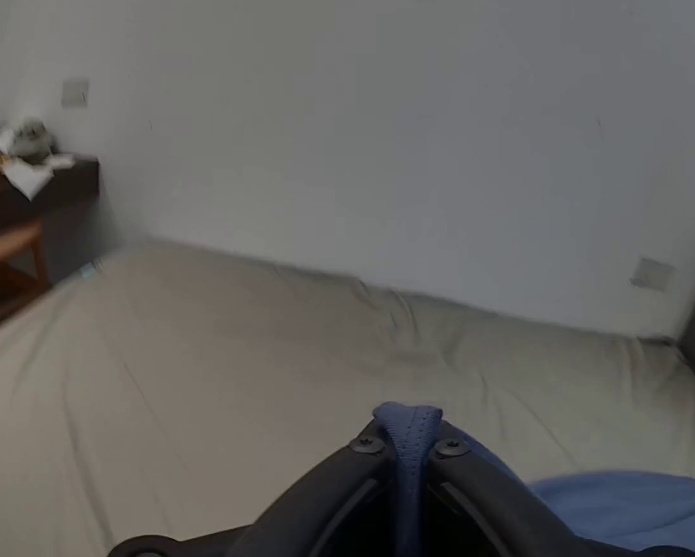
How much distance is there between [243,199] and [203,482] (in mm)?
856

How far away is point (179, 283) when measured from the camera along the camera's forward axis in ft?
3.17

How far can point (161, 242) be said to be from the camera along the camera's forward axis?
118.9 centimetres

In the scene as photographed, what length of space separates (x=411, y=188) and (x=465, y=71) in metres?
0.37

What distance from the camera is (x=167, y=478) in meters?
0.46

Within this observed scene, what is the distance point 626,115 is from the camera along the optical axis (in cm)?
77.1

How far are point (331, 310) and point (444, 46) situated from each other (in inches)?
30.73

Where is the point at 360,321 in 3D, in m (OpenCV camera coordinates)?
(0.033, 0.112, 0.944)

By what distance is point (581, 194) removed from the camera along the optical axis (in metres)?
0.90

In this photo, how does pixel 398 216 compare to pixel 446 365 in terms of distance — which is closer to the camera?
pixel 446 365

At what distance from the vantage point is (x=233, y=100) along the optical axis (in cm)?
100.0

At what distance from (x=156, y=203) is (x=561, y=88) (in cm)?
136.2

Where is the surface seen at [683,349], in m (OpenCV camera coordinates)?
(1.215, 0.289, 0.928)

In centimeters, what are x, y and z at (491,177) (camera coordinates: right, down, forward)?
(40.0, -28.8, 94.3)

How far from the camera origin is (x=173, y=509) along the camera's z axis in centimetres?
41.6

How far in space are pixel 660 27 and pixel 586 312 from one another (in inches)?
39.06

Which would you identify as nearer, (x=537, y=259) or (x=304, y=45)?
(x=304, y=45)

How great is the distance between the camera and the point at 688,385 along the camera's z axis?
29.89 inches

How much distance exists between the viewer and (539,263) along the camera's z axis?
3.320ft

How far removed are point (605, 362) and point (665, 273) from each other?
1.403 ft

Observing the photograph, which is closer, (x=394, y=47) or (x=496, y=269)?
(x=394, y=47)
